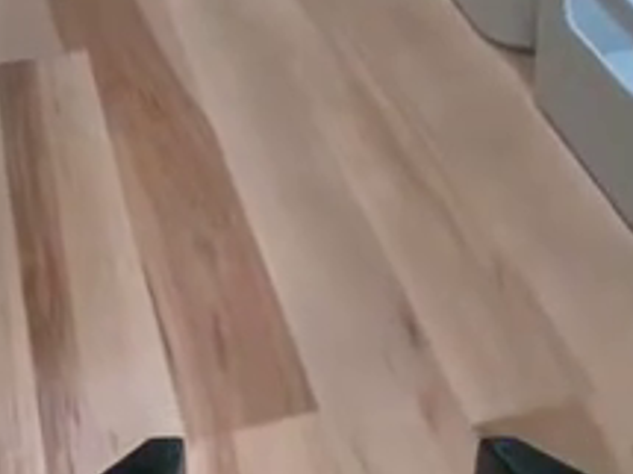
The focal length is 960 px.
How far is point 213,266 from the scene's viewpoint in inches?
13.86

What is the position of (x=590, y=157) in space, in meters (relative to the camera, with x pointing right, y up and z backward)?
(0.106, 0.030, -0.384)

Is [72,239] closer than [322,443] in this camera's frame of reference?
No

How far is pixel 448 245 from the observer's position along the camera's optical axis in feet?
1.184

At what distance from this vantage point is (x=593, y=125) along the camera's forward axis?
0.378m

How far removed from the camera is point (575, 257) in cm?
35.7

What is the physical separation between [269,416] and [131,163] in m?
0.140

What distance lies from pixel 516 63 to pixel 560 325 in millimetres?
157

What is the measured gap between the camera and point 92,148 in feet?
1.318

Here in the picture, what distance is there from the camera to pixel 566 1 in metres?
0.374

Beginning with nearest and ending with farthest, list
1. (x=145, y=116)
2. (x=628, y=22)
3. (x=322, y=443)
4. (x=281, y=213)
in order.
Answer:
(x=322, y=443) < (x=628, y=22) < (x=281, y=213) < (x=145, y=116)

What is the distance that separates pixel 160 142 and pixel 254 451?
160mm

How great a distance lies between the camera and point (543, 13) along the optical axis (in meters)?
0.396

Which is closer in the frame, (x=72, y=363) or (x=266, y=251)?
(x=72, y=363)

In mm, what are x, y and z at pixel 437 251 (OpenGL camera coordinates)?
(44, -6, -358)

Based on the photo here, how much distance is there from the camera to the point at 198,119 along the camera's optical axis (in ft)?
1.363

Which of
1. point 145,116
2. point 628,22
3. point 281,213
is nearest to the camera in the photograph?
point 628,22

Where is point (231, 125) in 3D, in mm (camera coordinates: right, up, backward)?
(-37, 47, -414)

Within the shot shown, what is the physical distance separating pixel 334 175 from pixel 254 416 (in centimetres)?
12.2

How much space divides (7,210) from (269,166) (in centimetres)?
10.6

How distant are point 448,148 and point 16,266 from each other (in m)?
0.180

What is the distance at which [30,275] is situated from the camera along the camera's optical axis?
0.348 meters
